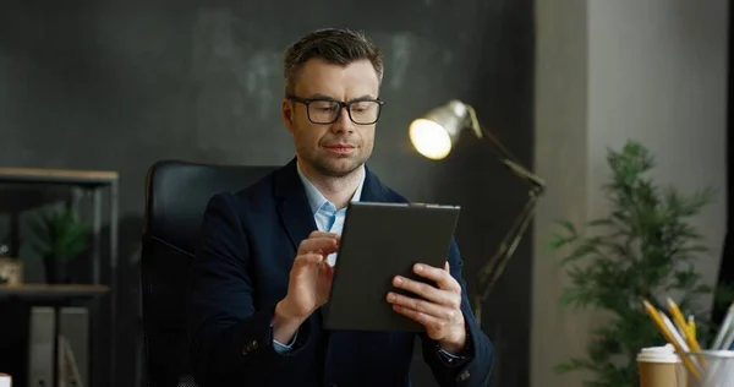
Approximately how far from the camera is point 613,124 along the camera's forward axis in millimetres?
4074

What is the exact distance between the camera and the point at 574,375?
164 inches

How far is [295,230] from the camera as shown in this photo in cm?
201

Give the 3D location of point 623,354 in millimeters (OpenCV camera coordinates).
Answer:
(836, 525, 3869)

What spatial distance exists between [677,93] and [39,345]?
2.26 meters

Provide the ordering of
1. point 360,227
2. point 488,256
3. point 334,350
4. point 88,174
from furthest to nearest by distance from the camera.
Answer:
1. point 488,256
2. point 88,174
3. point 334,350
4. point 360,227

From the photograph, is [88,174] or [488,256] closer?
[88,174]

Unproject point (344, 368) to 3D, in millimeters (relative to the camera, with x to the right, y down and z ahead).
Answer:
(-37, 285, 1941)

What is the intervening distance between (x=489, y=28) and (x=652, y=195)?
3.33 feet

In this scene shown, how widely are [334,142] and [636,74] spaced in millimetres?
2383

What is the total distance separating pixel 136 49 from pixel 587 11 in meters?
1.56

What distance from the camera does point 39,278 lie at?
3932 millimetres

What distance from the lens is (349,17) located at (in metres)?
4.29

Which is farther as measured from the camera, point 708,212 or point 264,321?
point 708,212

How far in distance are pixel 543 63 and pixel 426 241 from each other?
2.88m

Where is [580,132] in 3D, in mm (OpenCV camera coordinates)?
(740, -210, 4109)

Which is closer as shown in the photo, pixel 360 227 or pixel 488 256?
pixel 360 227

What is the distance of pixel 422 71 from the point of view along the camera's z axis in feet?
14.3

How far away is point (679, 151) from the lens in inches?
160

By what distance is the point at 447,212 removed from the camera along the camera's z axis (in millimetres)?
1624

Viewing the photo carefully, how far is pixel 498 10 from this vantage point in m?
4.44

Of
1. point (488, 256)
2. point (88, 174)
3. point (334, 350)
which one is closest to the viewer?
point (334, 350)

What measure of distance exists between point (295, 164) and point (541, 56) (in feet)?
8.20
